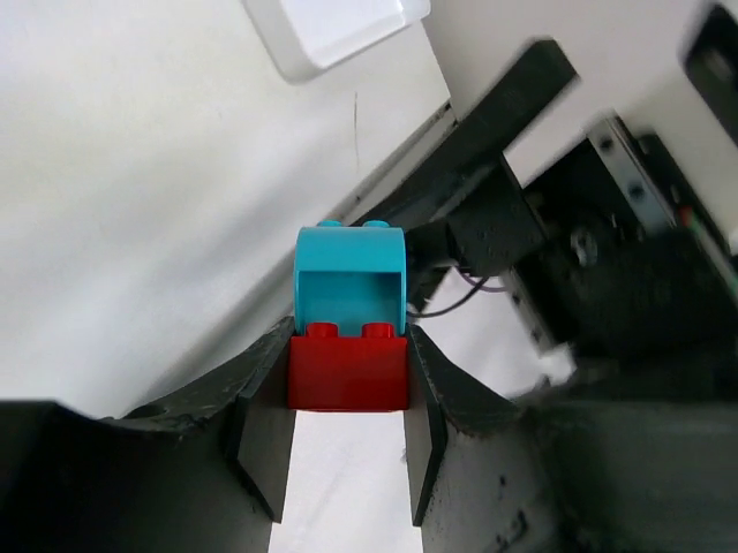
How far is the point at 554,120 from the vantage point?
0.69 metres

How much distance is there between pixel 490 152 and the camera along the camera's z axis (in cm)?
17.5

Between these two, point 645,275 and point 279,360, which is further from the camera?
point 645,275

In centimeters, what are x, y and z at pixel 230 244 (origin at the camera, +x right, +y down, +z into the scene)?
(-12.0, -3.1, 39.2)

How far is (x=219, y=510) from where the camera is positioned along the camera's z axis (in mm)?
68

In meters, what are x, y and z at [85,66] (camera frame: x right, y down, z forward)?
(-0.200, -0.152, 0.316)

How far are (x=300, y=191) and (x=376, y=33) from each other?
0.845ft

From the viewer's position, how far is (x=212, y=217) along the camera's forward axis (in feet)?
1.25

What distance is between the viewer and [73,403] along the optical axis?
11.66 inches

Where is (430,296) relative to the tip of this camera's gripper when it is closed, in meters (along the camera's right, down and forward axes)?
(0.090, 0.005, 0.470)

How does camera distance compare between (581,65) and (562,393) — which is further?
(581,65)

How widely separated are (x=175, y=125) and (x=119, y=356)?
7.33 inches

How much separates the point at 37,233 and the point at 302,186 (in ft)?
0.77

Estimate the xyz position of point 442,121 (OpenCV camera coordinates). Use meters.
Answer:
(0.115, -0.250, 0.708)

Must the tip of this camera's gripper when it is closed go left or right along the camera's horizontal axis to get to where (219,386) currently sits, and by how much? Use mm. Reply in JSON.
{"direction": "left", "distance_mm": 23}

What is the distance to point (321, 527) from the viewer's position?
0.45 m

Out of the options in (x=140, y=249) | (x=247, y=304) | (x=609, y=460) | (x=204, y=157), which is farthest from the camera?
(x=247, y=304)

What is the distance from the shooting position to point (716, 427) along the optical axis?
0.03m

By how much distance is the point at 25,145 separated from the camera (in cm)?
28.7

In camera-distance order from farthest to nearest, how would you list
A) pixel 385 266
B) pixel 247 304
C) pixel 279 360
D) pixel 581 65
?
pixel 581 65, pixel 247 304, pixel 385 266, pixel 279 360

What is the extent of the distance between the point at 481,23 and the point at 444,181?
0.59 meters

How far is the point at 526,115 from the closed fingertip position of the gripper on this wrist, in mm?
100

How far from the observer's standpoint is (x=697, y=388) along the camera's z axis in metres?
0.14

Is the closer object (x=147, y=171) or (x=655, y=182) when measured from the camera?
(x=655, y=182)

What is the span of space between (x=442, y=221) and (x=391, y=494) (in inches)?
15.85

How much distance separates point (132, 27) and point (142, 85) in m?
0.04

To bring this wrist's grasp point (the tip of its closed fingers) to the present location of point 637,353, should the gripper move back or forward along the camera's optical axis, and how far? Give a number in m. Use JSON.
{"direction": "forward", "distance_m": 0.020}
